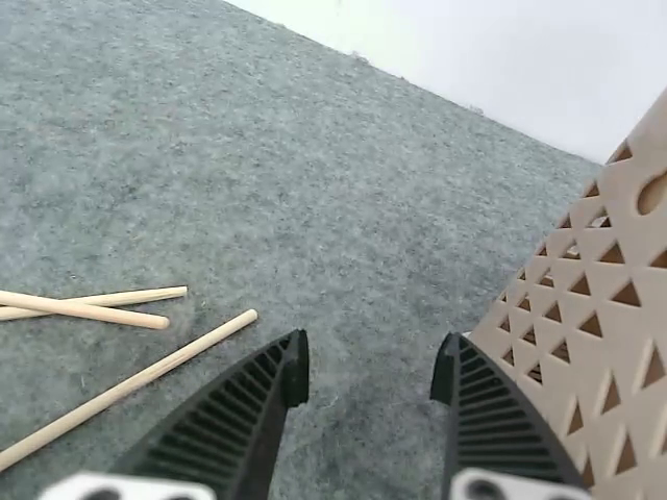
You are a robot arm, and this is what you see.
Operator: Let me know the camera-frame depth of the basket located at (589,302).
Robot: 13.5 centimetres
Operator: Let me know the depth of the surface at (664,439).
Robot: 9.3 centimetres
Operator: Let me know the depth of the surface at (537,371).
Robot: 15.0 centimetres
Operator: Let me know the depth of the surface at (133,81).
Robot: 27.6 centimetres
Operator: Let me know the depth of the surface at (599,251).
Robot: 13.9 centimetres
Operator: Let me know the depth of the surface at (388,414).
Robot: 19.0 centimetres
